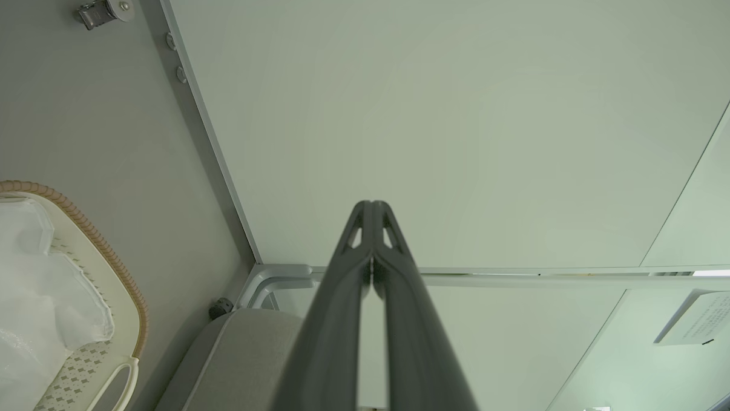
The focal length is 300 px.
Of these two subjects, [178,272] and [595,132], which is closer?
[595,132]

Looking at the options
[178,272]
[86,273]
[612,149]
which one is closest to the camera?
[86,273]

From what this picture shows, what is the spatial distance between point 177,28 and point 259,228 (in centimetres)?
51.7

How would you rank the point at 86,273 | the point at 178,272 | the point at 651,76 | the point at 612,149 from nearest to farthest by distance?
the point at 86,273 < the point at 651,76 < the point at 612,149 < the point at 178,272

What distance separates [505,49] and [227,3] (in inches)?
20.51

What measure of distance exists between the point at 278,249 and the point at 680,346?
4.762 ft

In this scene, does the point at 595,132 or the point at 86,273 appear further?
the point at 595,132

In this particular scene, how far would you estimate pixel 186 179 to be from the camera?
70.3 centimetres

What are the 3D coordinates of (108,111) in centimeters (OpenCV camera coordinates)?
(-45.5, -16.8, 49.9)

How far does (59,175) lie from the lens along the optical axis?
0.42m

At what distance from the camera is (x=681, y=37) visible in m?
0.48

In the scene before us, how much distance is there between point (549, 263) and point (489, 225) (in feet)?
0.78

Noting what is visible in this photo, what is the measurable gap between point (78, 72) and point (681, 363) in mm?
1979

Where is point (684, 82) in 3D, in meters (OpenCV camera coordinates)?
(0.607, -0.233, 0.520)

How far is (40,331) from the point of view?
14.12 inches

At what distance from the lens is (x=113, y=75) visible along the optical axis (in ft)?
1.65

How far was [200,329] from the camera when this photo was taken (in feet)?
2.50

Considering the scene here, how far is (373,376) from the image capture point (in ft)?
4.32

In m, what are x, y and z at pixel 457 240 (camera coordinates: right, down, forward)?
(0.261, 0.097, 0.831)

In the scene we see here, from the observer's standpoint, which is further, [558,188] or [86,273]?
[558,188]

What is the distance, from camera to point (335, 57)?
566mm

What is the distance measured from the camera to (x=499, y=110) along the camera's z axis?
0.60 m

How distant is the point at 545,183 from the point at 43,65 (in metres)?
0.95
